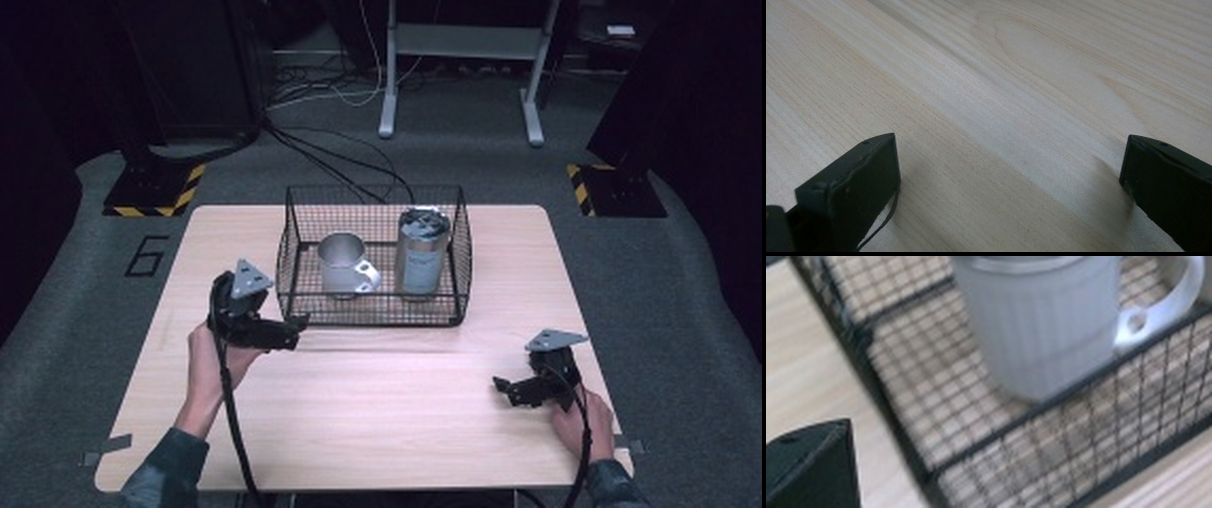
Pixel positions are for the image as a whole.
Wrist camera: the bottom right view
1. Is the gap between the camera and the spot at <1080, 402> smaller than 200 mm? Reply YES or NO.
NO.
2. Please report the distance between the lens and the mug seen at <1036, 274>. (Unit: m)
0.22
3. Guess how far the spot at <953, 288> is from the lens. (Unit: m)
0.39
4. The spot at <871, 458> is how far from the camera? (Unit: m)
0.32
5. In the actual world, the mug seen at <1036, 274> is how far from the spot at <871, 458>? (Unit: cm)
16
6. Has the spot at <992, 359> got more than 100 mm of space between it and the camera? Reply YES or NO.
YES.
